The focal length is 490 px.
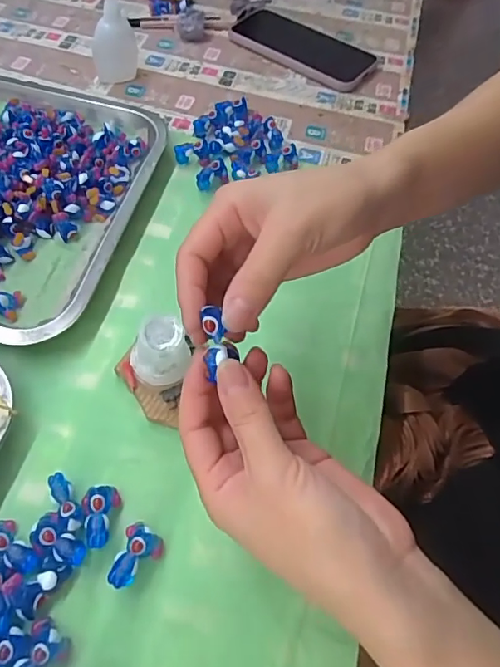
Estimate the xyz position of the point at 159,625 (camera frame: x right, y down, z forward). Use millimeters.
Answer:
(-49, 147, 263)

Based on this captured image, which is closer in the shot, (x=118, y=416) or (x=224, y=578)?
(x=224, y=578)

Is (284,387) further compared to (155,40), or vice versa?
(155,40)

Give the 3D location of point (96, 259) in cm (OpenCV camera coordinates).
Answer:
(-11.3, -5.5, 34.2)

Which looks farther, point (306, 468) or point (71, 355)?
point (71, 355)

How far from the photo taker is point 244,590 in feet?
0.914

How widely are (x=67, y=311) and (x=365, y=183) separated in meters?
0.202

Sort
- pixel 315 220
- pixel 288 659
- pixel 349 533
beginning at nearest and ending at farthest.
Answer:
1. pixel 349 533
2. pixel 315 220
3. pixel 288 659

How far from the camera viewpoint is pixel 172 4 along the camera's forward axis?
56.6 cm

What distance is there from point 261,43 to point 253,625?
0.549m

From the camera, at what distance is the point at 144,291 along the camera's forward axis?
36.1 centimetres

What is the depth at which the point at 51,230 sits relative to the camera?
0.367 metres

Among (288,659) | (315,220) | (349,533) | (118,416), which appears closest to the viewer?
(349,533)

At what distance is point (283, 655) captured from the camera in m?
0.268

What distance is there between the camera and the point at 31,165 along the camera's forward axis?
366mm

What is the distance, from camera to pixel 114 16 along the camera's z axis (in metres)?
0.427

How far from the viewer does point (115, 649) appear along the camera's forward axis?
254 millimetres

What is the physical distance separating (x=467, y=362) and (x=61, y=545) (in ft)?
1.156

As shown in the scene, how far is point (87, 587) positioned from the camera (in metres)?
0.264

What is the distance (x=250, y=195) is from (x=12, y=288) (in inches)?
8.22

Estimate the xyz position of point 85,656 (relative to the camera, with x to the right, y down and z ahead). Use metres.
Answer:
(-0.083, 0.157, 0.250)

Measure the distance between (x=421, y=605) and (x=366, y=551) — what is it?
0.026 m

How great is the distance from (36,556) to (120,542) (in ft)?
0.147
